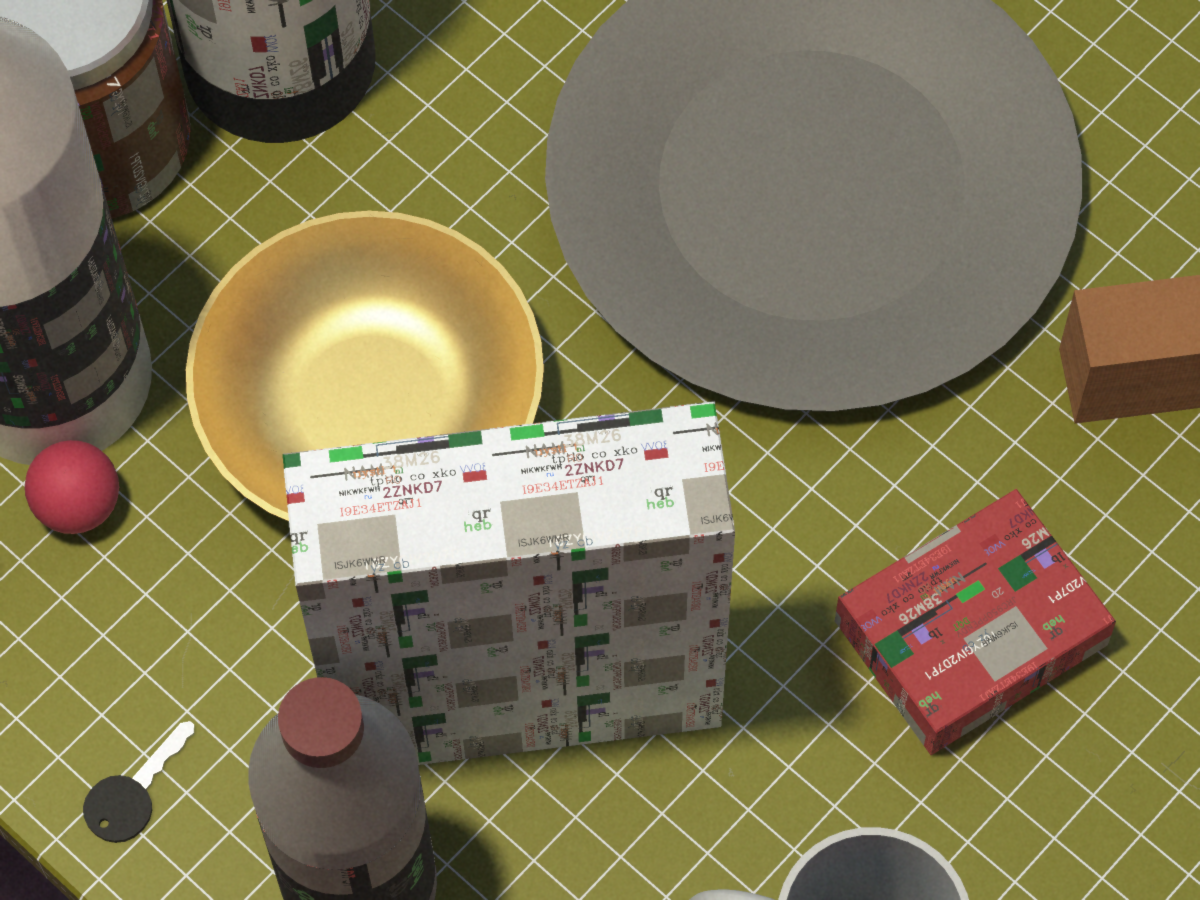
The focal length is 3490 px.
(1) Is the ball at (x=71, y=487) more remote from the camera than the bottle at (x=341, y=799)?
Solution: yes
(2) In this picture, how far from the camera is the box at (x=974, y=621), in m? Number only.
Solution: 1.45
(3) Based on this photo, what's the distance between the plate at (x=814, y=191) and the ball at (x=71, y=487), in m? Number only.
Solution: 0.36
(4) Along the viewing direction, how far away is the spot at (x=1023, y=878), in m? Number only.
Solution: 1.43
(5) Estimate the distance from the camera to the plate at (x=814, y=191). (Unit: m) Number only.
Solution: 1.56
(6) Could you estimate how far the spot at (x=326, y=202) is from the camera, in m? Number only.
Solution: 1.56
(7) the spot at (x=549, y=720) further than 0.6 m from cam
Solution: yes
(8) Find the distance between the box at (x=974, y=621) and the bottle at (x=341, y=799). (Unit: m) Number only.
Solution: 0.31
